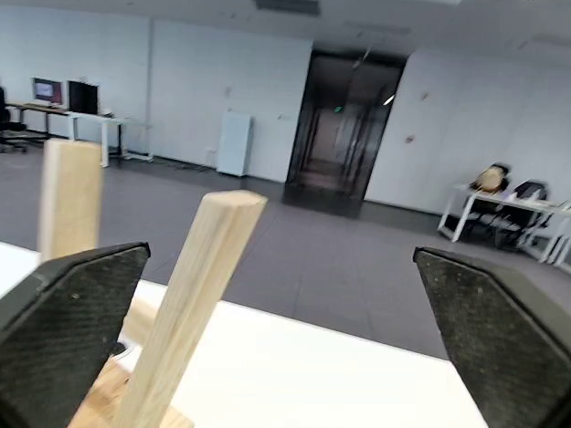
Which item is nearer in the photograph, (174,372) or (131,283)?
(131,283)

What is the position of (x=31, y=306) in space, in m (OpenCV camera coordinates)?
(-0.049, 0.018, 0.051)

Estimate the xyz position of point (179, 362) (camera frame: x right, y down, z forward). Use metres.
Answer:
(-0.060, 0.084, 0.151)

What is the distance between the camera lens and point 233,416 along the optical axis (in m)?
0.264

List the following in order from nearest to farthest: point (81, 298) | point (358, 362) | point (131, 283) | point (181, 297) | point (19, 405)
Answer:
point (19, 405) < point (81, 298) < point (131, 283) < point (181, 297) < point (358, 362)

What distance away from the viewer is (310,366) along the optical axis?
34.0cm

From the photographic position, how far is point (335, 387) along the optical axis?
0.319 metres

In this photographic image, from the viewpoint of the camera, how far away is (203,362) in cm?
31.8

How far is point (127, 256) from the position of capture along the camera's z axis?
86mm

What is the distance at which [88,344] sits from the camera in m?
0.068

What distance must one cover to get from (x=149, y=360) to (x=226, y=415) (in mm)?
170

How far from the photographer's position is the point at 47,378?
5.2 centimetres

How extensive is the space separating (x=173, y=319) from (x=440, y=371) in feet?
1.307

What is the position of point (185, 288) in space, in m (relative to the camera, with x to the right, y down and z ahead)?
(-0.049, 0.036, 0.132)

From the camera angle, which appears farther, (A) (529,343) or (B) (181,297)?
(B) (181,297)

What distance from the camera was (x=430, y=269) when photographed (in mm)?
89

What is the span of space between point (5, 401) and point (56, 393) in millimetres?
14

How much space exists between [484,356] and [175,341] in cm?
13.4

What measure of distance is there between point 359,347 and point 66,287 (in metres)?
0.406

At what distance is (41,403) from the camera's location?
5.0 cm

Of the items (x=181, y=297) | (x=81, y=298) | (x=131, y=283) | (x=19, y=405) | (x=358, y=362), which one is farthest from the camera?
(x=358, y=362)

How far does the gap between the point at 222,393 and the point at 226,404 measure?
0.014 meters

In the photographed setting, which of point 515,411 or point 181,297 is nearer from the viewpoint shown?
point 515,411
